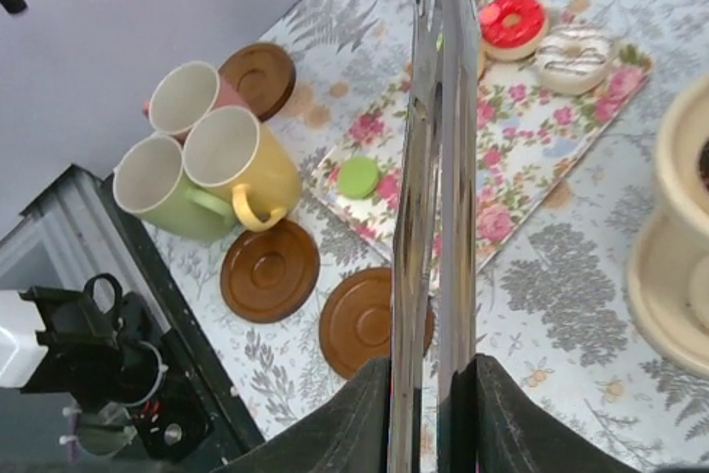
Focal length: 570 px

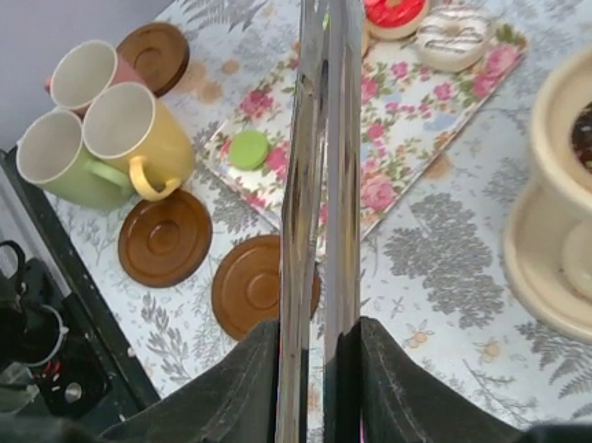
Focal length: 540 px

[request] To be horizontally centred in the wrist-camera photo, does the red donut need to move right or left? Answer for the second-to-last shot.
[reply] left
